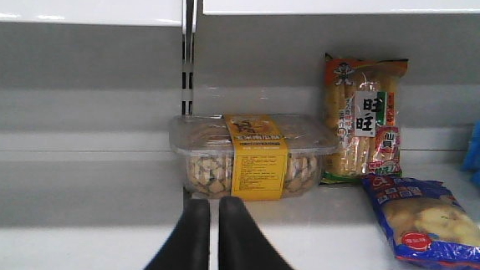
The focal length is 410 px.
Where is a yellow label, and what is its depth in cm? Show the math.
Position in the image: (250, 155)
Edge pixels: (233, 159), (288, 154)
Size in pixels = √((288 - 233)² + (159 - 154)²) = 55 px
Physical size ≈ 7.3 cm
Distance from the camera = focal length · physical size / size in pixels = 410 · 7.3 / 55 = 54.4 cm
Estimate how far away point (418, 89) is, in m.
0.704
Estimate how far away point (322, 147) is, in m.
0.567
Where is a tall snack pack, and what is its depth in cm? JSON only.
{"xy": [364, 118], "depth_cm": 64.4}
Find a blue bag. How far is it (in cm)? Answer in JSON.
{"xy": [421, 223], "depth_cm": 49.0}
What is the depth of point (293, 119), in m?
0.675
